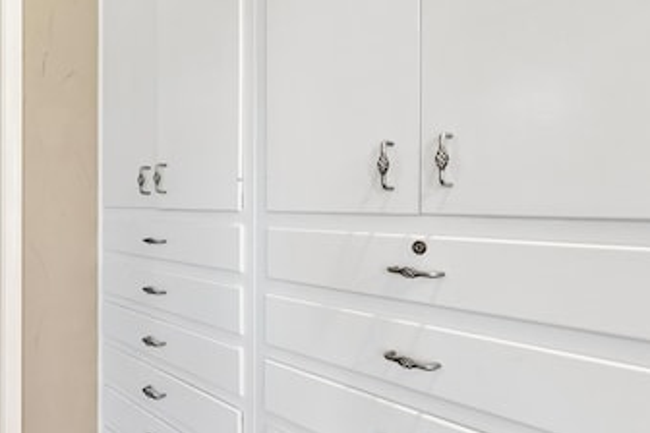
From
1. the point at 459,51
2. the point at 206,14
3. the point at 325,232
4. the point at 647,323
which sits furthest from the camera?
the point at 206,14

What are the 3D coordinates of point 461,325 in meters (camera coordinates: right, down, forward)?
(0.21, 0.18, 0.91)

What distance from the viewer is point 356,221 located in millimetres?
1028

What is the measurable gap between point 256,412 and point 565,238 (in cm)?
77

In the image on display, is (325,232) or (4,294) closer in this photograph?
(325,232)

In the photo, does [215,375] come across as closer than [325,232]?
No

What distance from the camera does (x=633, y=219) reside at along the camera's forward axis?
764 mm

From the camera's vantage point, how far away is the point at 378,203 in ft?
3.24

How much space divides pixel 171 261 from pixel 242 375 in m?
0.40

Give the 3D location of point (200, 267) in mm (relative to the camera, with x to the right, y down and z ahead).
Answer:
(-343, 139, 1330)

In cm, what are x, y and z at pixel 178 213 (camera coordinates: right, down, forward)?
(-42, -1, 139)

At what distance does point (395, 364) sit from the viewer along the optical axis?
978 millimetres

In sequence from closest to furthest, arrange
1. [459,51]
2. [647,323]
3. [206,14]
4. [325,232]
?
1. [647,323]
2. [459,51]
3. [325,232]
4. [206,14]

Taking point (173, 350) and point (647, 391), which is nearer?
point (647, 391)

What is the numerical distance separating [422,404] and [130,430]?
108 cm

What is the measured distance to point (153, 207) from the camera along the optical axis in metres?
1.47

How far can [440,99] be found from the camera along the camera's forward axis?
91 cm

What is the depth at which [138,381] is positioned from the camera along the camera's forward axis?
5.06 feet

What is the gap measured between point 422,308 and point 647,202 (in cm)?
36

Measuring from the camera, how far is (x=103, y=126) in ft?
5.46

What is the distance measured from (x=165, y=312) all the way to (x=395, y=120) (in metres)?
0.89

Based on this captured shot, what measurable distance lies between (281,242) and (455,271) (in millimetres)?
394

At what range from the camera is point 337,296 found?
1.06m
